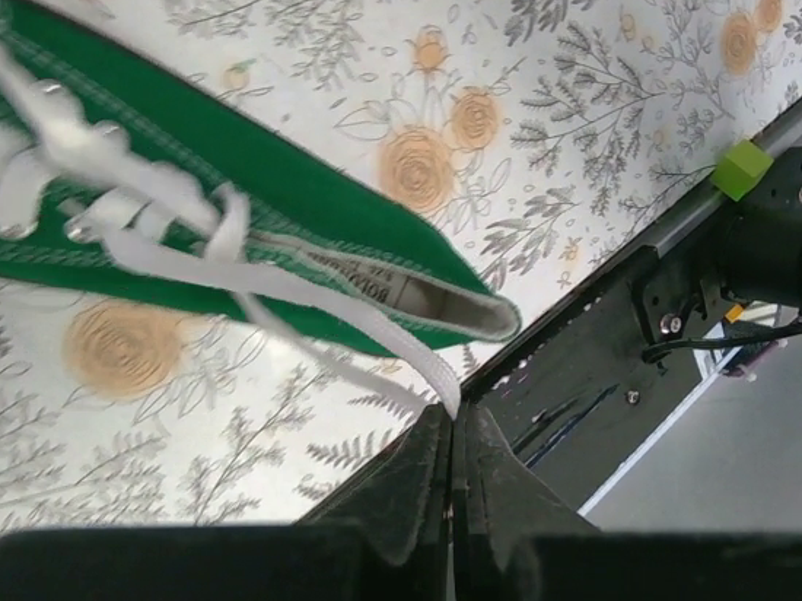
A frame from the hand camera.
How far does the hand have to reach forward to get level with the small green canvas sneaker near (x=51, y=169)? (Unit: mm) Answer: That'd be 67 mm.
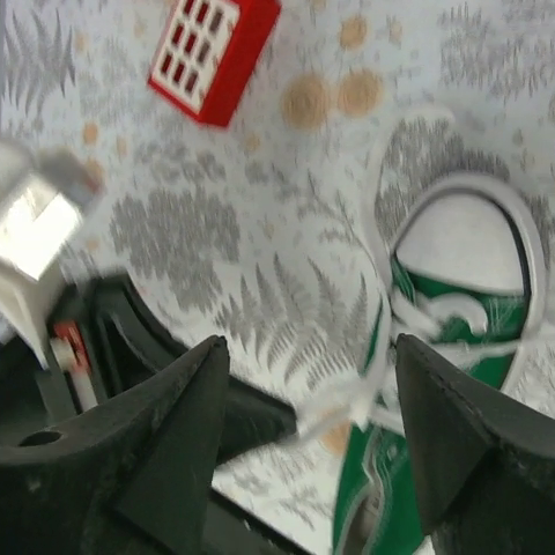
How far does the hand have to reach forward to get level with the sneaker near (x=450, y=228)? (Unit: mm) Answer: That'd be 111 mm.
